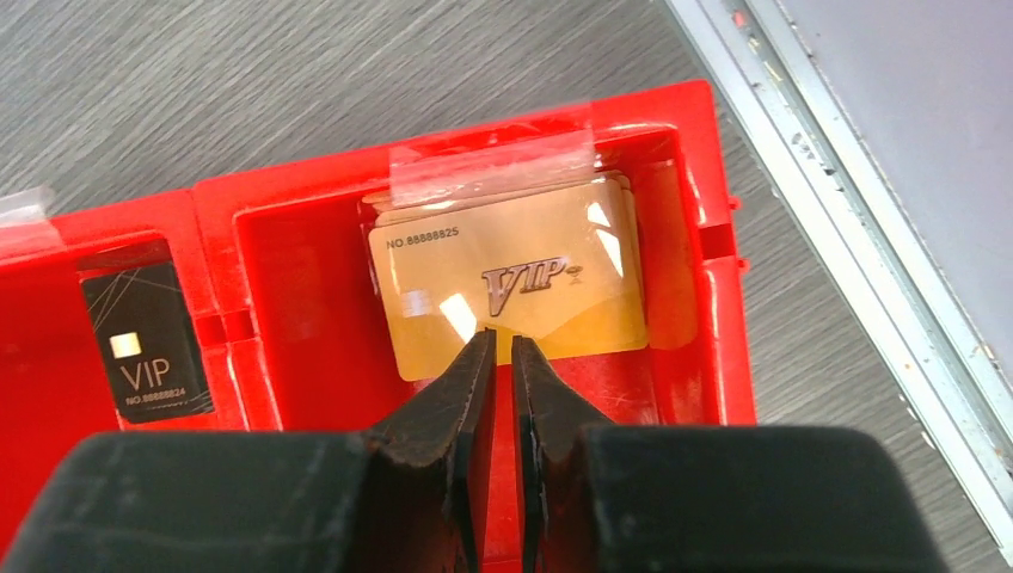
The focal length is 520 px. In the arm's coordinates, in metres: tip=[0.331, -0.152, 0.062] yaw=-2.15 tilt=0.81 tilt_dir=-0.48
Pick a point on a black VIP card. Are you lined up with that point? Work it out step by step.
Black VIP card: pixel (142, 325)
Going straight down, the gripper lands at: (515, 322)
Error right in the image: about -0.143 m
Error up in the image: about 0.000 m
Image right, in the arm's axes = (cos(yaw), sin(yaw)) = (cos(-2.15), sin(-2.15)) = (-0.547, -0.837)
Image up, in the arm's axes = (-sin(yaw), cos(yaw)) = (0.837, -0.547)
Move = error right * image right + error up * image up = -0.143 * (-0.547, -0.837) + 0.000 * (0.837, -0.547) = (0.078, 0.120) m
New position = tip + move = (0.331, -0.152) + (0.078, 0.120) = (0.409, -0.032) m
Length of the move = sqrt(0.078^2 + 0.120^2) = 0.143 m
Lined up (within 0.02 m)? 0.143 >= 0.02, so no
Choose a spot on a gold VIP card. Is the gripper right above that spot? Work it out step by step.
Gold VIP card: pixel (519, 265)
Going straight down, the gripper lands at: (515, 322)
Error right in the image: about 0.004 m
Error up in the image: about 0.023 m
Image right, in the arm's axes = (cos(yaw), sin(yaw)) = (cos(-2.15), sin(-2.15)) = (-0.547, -0.837)
Image up, in the arm's axes = (-sin(yaw), cos(yaw)) = (0.837, -0.547)
Move = error right * image right + error up * image up = 0.004 * (-0.547, -0.837) + 0.023 * (0.837, -0.547) = (0.017, -0.016) m
New position = tip + move = (0.331, -0.152) + (0.017, -0.016) = (0.348, -0.168) m
Length of the move = sqrt(0.017^2 + (-0.016)^2) = 0.023 m
Lined up (within 0.02 m)? 0.023 >= 0.02, so no
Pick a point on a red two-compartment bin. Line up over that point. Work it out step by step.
Red two-compartment bin: pixel (258, 232)
Going straight down, the gripper lands at: (515, 322)
Error right in the image: about -0.055 m
Error up in the image: about 0.033 m
Image right, in the arm's axes = (cos(yaw), sin(yaw)) = (cos(-2.15), sin(-2.15)) = (-0.547, -0.837)
Image up, in the arm's axes = (-sin(yaw), cos(yaw)) = (0.837, -0.547)
Move = error right * image right + error up * image up = -0.055 * (-0.547, -0.837) + 0.033 * (0.837, -0.547) = (0.058, 0.028) m
New position = tip + move = (0.331, -0.152) + (0.058, 0.028) = (0.389, -0.124) m
Length of the move = sqrt(0.058^2 + 0.028^2) = 0.064 m
Already lined up (within 0.02 m)? 0.064 >= 0.02, so no
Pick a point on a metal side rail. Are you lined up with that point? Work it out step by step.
Metal side rail: pixel (821, 167)
Going straight down, the gripper lands at: (515, 322)
Error right in the image: about 0.119 m
Error up in the image: about 0.061 m
Image right, in the arm's axes = (cos(yaw), sin(yaw)) = (cos(-2.15), sin(-2.15)) = (-0.547, -0.837)
Image up, in the arm's axes = (-sin(yaw), cos(yaw)) = (0.837, -0.547)
Move = error right * image right + error up * image up = 0.119 * (-0.547, -0.837) + 0.061 * (0.837, -0.547) = (-0.014, -0.133) m
New position = tip + move = (0.331, -0.152) + (-0.014, -0.133) = (0.317, -0.285) m
Length of the move = sqrt((-0.014)^2 + (-0.133)^2) = 0.134 m
Lined up (within 0.02 m)? 0.134 >= 0.02, so no
